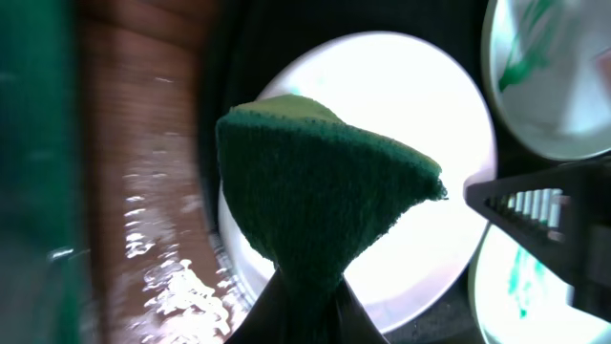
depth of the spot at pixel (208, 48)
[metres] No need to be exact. Roughly 0.16 m.
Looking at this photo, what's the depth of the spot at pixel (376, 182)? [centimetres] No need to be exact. It's roughly 7 cm from the lens.
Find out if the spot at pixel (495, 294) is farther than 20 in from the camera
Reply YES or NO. NO.
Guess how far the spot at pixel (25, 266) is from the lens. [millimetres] It's 151 mm away.
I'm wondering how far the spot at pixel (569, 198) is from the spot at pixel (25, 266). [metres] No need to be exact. ~0.28 m
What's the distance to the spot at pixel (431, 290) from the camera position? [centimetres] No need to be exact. 23 cm or so.
